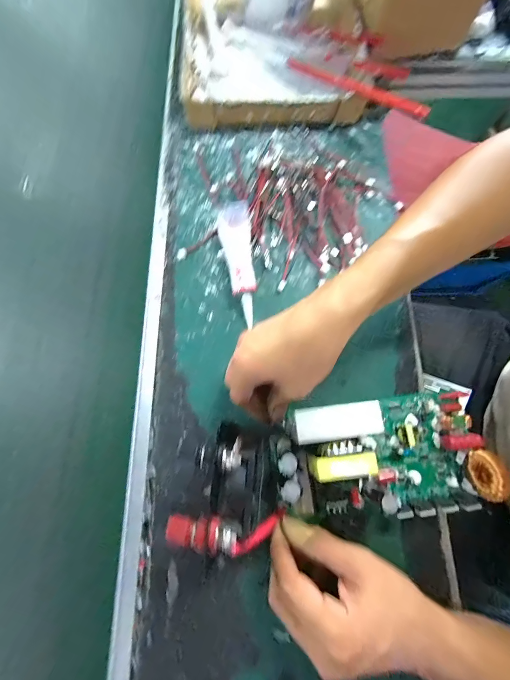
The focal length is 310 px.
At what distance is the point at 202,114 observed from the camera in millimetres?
372

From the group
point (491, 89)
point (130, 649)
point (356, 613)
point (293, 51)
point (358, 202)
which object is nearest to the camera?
point (356, 613)

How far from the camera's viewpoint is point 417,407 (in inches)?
11.96

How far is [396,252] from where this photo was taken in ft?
0.73

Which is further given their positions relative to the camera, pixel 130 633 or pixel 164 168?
pixel 164 168

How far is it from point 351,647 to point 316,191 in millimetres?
400

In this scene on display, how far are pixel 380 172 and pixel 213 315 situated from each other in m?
0.27

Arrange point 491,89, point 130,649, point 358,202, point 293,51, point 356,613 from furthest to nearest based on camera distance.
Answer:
point 491,89 → point 293,51 → point 358,202 → point 130,649 → point 356,613

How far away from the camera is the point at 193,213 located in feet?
1.18

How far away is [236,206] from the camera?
1.102 ft

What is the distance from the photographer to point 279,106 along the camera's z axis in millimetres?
363

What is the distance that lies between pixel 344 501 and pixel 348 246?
10.06 inches

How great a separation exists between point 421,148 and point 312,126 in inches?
22.73

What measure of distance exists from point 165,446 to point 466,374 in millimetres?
458

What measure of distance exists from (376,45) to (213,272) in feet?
1.26

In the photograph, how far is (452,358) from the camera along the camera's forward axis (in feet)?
1.63

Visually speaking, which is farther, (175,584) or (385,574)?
(175,584)

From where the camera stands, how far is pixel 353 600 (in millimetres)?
221

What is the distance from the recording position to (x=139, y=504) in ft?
0.96

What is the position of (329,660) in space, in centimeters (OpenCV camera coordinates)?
(4.7, 20.1, 20.8)

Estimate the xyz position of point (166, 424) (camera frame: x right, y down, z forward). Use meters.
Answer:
(-0.086, 0.080, 0.305)

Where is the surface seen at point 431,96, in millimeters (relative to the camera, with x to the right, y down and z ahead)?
(279, -387, 469)

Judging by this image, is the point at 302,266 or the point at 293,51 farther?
the point at 293,51
